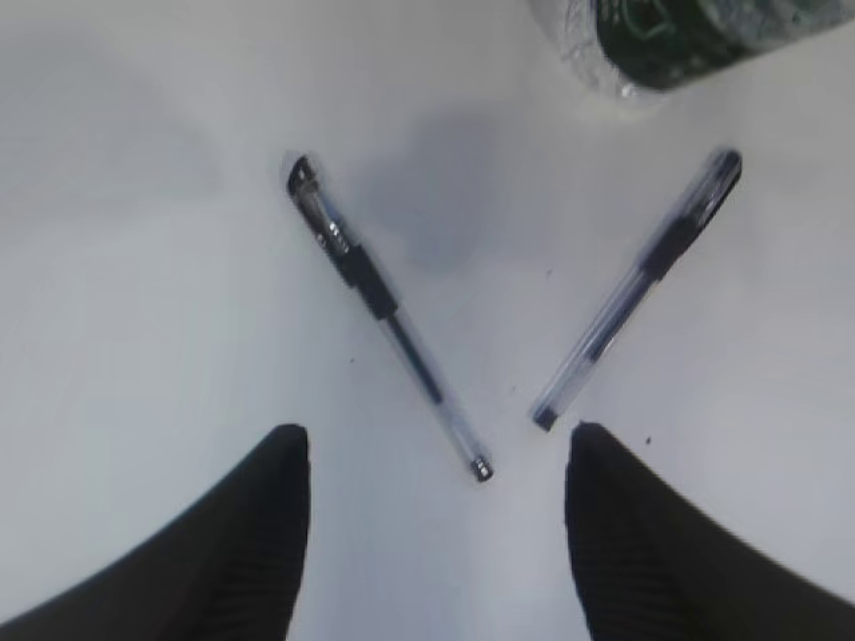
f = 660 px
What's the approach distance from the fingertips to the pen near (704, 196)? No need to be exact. 8 inches.
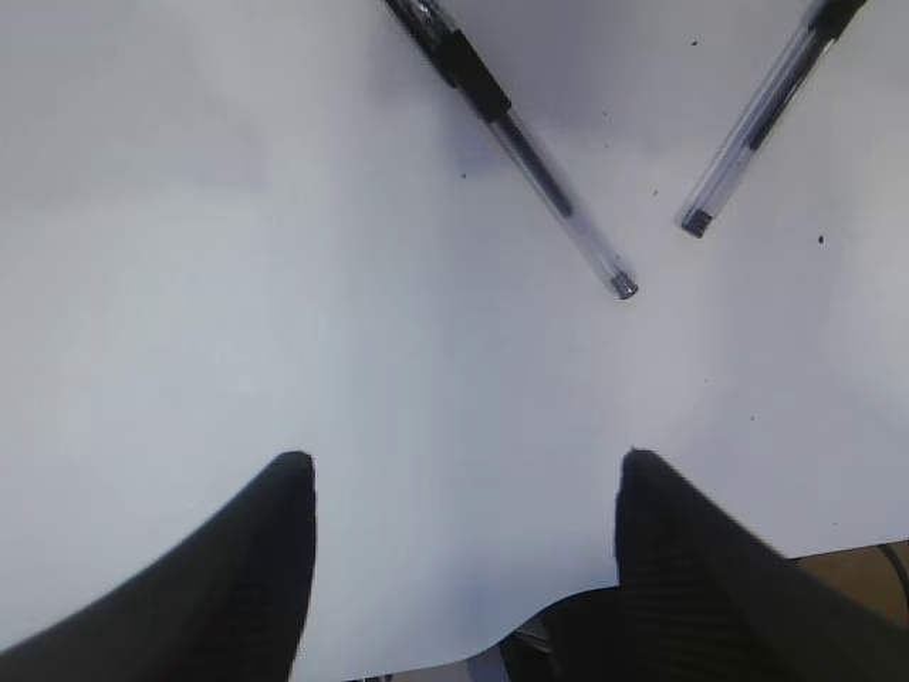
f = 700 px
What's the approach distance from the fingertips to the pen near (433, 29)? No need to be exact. 6 inches.
